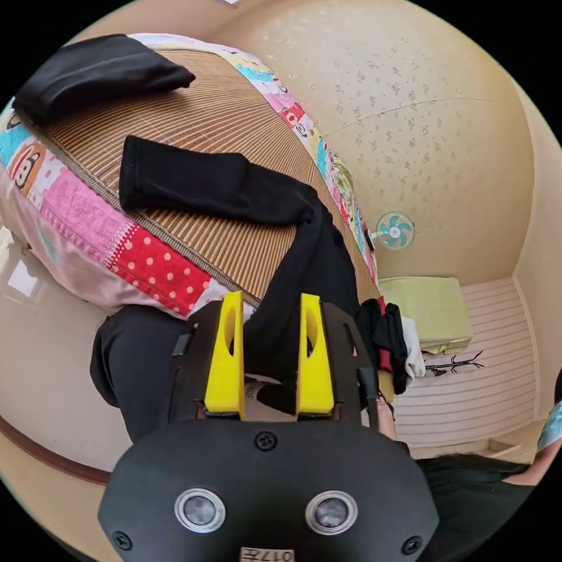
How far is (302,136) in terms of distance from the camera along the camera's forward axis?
87.2 centimetres

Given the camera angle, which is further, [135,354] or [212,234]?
[212,234]

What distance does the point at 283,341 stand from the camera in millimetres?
321

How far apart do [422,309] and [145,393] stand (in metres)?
2.861

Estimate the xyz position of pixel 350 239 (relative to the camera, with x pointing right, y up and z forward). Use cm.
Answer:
(43.6, 26.5, 110.4)

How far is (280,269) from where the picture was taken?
1.192 ft

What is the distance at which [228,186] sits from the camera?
290 mm

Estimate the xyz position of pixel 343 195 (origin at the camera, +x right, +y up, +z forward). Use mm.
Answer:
(500, 686, 1342)

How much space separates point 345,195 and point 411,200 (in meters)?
0.943

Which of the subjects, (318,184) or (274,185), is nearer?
(274,185)

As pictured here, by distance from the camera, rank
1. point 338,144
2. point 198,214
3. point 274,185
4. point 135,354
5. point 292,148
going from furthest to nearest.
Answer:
point 338,144 → point 292,148 → point 274,185 → point 198,214 → point 135,354

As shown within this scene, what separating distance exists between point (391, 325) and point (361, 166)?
4.969 ft

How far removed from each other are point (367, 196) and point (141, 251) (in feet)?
6.831

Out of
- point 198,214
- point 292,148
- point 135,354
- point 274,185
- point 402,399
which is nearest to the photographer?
point 135,354

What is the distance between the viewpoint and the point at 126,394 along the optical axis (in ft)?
0.490

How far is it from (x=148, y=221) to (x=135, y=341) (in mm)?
155

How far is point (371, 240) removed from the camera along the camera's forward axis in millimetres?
1803

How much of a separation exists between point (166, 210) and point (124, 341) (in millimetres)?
183

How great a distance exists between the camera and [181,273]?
216 millimetres

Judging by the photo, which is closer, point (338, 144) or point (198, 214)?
point (198, 214)

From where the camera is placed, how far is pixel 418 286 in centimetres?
223.3

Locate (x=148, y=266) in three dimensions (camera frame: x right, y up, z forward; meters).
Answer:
(-0.160, 0.021, 0.189)

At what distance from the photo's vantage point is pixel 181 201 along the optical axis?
0.717ft
